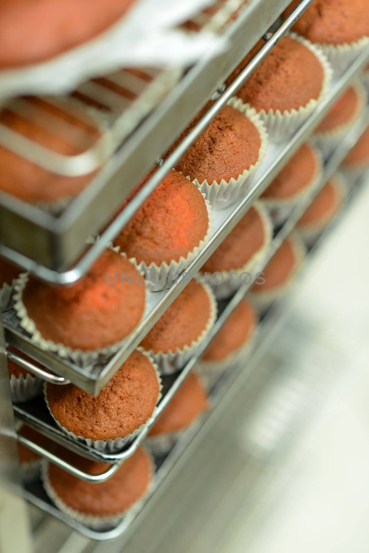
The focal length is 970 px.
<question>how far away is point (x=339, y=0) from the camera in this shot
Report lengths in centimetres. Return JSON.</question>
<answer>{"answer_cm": 70.2}</answer>
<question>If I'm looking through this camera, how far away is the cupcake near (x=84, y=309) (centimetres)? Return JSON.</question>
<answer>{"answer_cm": 51.1}</answer>
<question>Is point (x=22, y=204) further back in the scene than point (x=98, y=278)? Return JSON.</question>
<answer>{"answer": false}</answer>
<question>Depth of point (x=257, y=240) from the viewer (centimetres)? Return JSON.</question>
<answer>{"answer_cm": 73.7}</answer>
